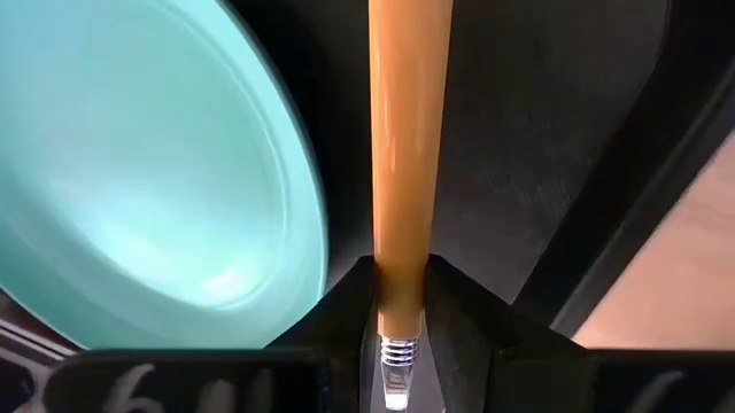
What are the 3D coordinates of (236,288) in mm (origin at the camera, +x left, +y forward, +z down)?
(78, 216, 46)

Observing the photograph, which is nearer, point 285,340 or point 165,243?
point 285,340

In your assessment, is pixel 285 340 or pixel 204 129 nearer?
pixel 285 340

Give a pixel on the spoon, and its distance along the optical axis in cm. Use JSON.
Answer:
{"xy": [409, 149], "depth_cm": 8.6}

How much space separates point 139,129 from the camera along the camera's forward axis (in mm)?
189

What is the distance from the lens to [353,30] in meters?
0.145

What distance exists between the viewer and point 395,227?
95 mm

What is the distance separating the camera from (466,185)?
16.0cm

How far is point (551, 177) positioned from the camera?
5.81 inches

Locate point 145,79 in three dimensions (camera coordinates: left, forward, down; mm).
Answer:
(106, 174, -62)

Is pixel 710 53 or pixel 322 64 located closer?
pixel 710 53

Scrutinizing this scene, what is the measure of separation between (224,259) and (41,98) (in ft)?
0.426

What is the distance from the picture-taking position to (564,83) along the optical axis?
0.132 metres

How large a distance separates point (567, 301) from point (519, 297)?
1.03 inches

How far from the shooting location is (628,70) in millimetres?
125

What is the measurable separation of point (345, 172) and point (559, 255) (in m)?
0.100

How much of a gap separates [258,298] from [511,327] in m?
0.170

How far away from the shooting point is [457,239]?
172 mm
